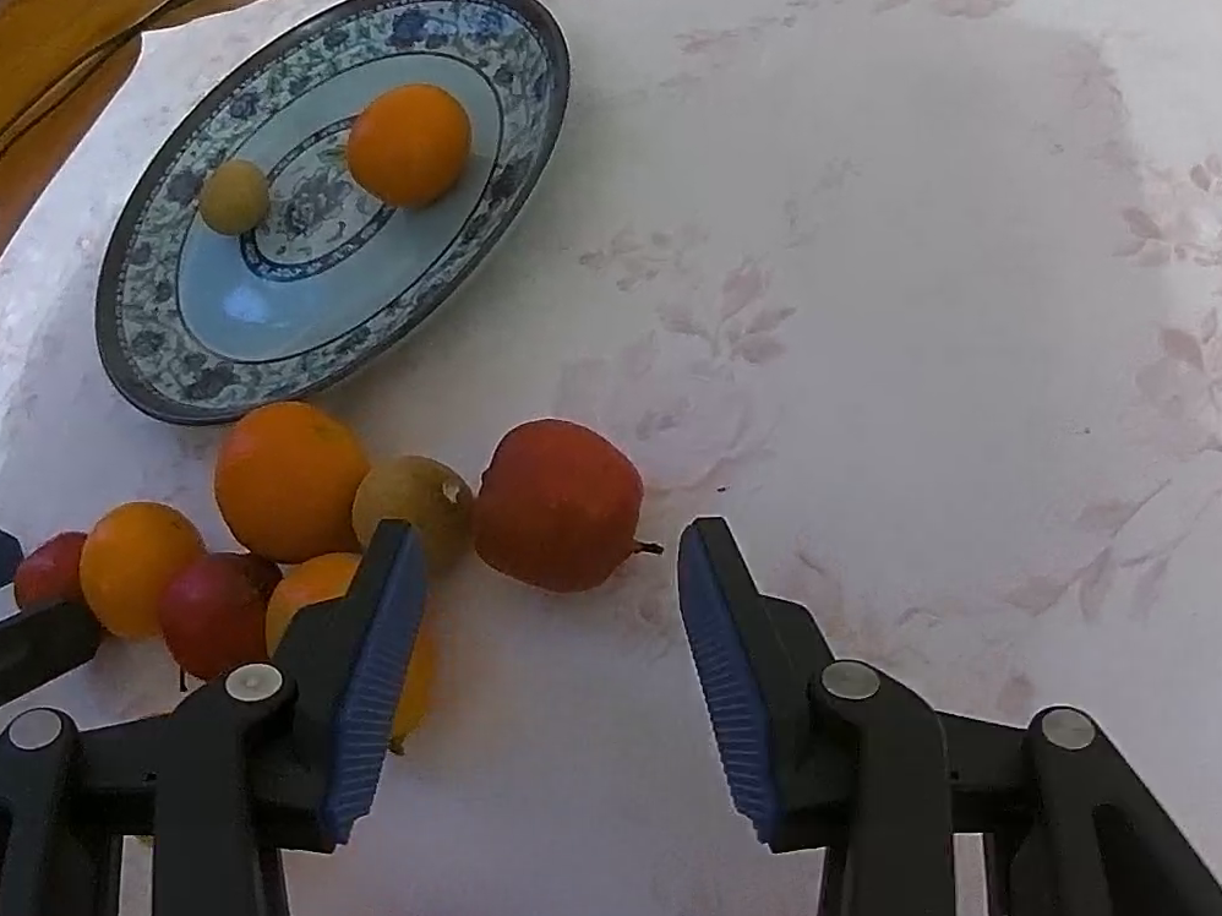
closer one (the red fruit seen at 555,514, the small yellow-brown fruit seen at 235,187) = The red fruit
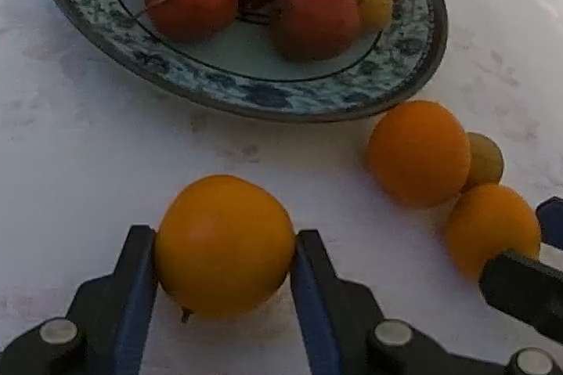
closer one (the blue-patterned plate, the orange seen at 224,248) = The orange
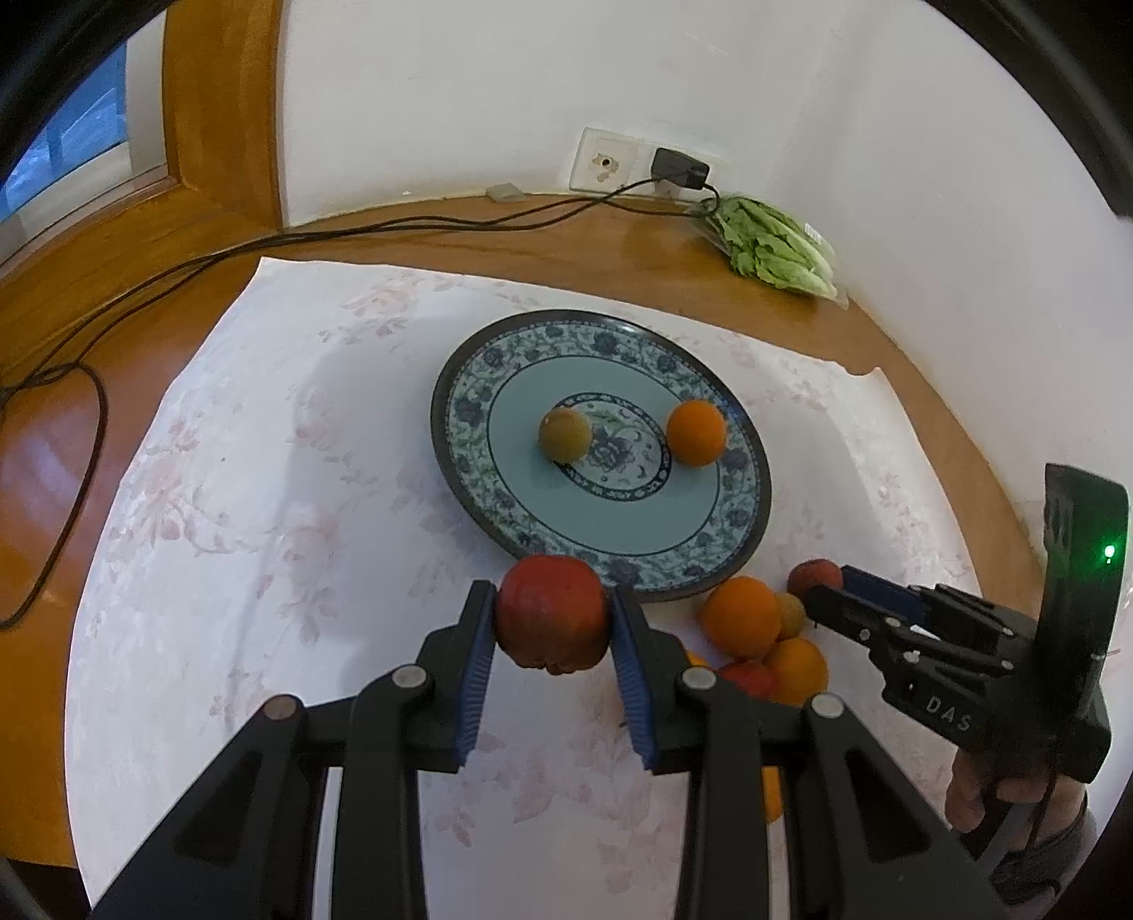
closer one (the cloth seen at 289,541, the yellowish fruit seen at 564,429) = The cloth
